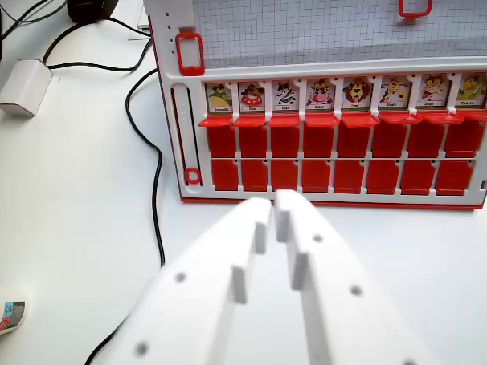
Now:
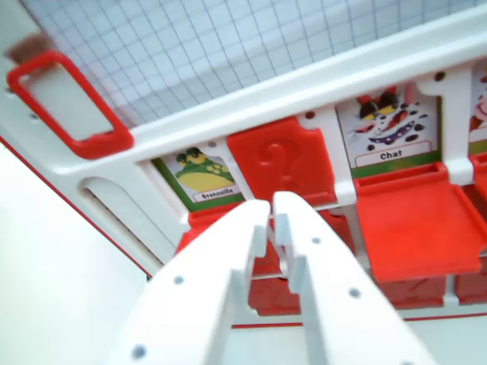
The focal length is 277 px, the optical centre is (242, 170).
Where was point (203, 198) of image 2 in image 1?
[215, 110]
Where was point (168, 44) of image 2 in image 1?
[231, 47]
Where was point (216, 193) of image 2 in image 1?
[221, 109]
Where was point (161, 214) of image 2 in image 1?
[197, 108]
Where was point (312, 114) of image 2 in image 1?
[264, 82]
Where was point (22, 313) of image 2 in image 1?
[38, 181]
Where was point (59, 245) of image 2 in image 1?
[87, 145]
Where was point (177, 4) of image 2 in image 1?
[239, 38]
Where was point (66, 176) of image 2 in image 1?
[170, 79]
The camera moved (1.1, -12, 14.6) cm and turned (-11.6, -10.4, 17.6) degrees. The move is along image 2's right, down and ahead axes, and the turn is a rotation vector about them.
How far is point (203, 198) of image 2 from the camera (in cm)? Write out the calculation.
In image 1: (215, 110)
Lens distortion: small
With the camera's turn undone = (215, 110) rotated by (11.6, 10.4, -17.6) degrees = (238, 53)
Shift in y = 53 - 198 = -145 px
Pixels from centre = 53 - 170 = -117 px
Depth = (focal length × move down - pixels from centre × move ahead) / shift = (277 × (-12) - (-117) × 14.6) / (-145) = (-3324 - (-1708.2)) / (-145) = -1615.8 / (-145) = 11.1 cm
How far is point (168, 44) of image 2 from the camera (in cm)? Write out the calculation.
In image 1: (231, 47)
Lens distortion: small
With the camera's turn undone = (231, 47) rotated by (11.6, 10.4, -17.6) degrees = (232, -24)
Shift in y = -24 - 44 = -68 px
Pixels from centre = -24 - 170 = -194 px
Depth = (focal length × move down - pixels from centre × move ahead) / shift = (277 × (-12) - (-194) × 14.6) / (-68) = (-3324 - (-2832.4)) / (-68) = -491.6 / (-68) = 7.2 cm
